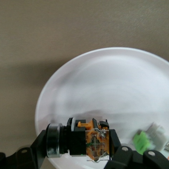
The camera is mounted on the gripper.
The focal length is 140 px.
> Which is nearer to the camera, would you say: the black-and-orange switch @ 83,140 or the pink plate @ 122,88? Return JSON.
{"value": "black-and-orange switch"}
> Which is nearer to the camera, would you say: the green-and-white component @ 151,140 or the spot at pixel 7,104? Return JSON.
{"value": "green-and-white component @ 151,140"}
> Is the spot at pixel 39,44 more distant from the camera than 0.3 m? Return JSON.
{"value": false}
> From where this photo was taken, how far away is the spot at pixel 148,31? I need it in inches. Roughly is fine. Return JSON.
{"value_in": 6}
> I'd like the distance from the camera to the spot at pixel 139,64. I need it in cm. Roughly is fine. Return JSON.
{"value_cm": 14}
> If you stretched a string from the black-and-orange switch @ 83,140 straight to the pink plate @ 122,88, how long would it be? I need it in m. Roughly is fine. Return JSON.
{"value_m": 0.07}
